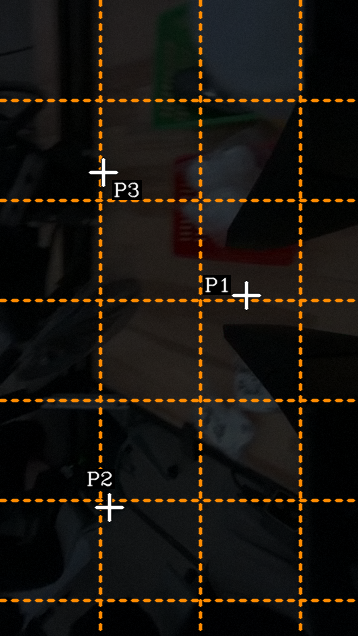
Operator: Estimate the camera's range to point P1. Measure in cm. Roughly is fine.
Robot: Roughly 40 centimetres
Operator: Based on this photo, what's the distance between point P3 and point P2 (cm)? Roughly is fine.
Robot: Roughly 151 centimetres
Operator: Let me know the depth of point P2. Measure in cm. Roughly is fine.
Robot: Roughly 151 centimetres
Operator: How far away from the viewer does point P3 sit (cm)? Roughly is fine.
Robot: Roughly 53 centimetres
